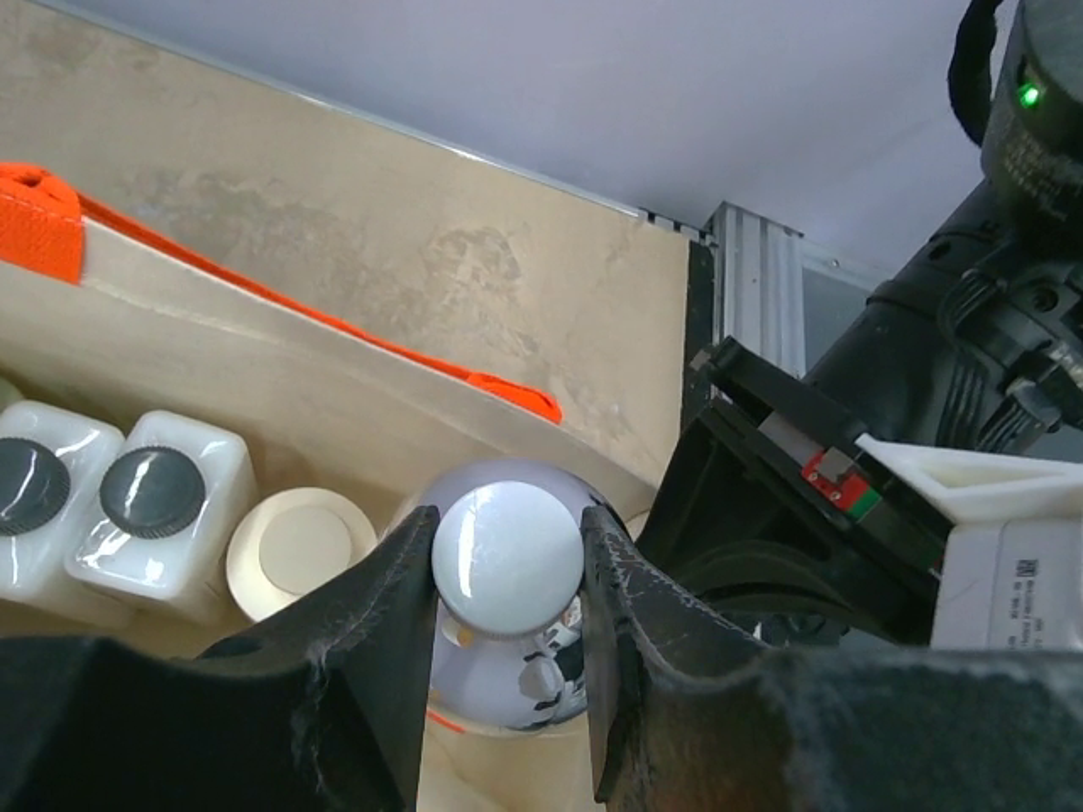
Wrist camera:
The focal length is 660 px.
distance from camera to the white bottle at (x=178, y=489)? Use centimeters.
25.8 cm
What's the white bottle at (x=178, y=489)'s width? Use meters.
0.057 m
